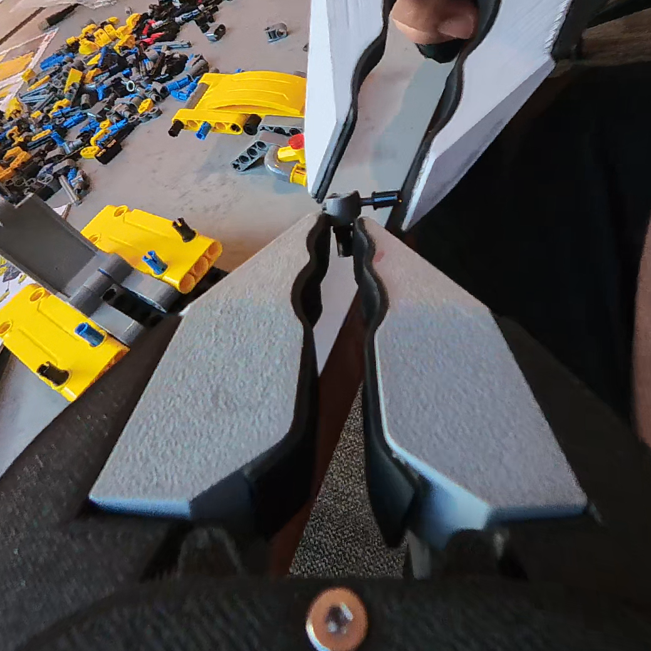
(1) Tell me: the counter at pixel column 165, row 168 or the black pin at pixel column 376, row 200, which is nearer the camera? Use a full sentence.
Solution: In the depth comparison of the counter at pixel column 165, row 168 and the black pin at pixel column 376, row 200, the closer one is the black pin.
(2) From the camera's point of view, is the small grey connector at pixel column 339, row 207 more than 0.2 m away? (yes/no)
Solution: no
(3) What's nearer the camera in this picture, the spot at pixel column 593, row 263 or the spot at pixel column 349, row 596? Use a full sentence.
Solution: Between the spot at pixel column 593, row 263 and the spot at pixel column 349, row 596, the one that comes first in depth is the spot at pixel column 349, row 596.
(4) What depth would a depth sensor at the camera report for the spot at pixel column 290, row 630? [meters] Round it. Use a full sentence.
Solution: Along the camera's viewing axis, the spot at pixel column 290, row 630 is 0.05 m out.
